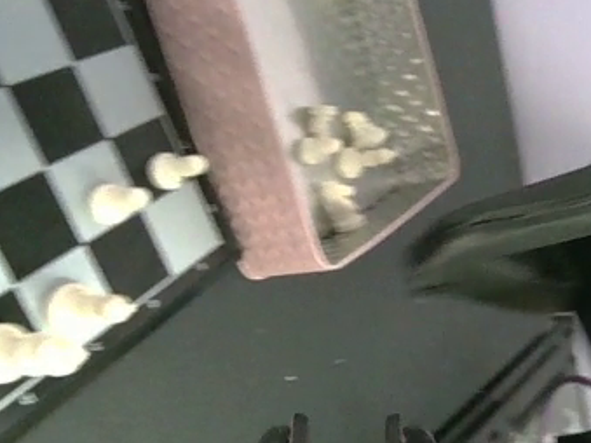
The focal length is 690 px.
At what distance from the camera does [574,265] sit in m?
0.155

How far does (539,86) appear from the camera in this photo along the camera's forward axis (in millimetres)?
718

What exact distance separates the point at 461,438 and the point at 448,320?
89 mm

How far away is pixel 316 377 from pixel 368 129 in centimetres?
15.7

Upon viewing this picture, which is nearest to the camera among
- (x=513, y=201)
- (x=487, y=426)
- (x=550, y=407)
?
(x=513, y=201)

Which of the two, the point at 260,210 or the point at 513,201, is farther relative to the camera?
the point at 260,210

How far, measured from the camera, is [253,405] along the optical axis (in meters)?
0.348

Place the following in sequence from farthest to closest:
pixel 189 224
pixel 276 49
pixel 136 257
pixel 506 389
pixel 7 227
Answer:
pixel 506 389 → pixel 276 49 → pixel 189 224 → pixel 136 257 → pixel 7 227

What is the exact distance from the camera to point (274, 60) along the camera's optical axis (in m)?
0.389

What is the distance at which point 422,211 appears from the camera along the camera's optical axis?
51.1 cm

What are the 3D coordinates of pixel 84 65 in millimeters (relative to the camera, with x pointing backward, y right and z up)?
(-275, -83, 61)

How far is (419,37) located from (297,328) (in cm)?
19.9

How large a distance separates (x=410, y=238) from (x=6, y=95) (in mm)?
312

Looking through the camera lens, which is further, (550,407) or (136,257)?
(550,407)

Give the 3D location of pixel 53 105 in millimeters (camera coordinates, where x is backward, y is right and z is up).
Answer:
(-262, -90, 43)

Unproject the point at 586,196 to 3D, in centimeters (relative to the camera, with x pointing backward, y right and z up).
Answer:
(-11.5, 5.1, 0.4)

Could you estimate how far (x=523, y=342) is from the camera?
0.637m

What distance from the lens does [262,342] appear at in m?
0.359

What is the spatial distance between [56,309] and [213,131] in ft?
0.389

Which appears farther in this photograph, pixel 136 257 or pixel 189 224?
pixel 189 224

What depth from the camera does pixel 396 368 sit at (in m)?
0.457

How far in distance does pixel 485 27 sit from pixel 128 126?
47.1cm

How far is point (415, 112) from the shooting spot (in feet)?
1.480
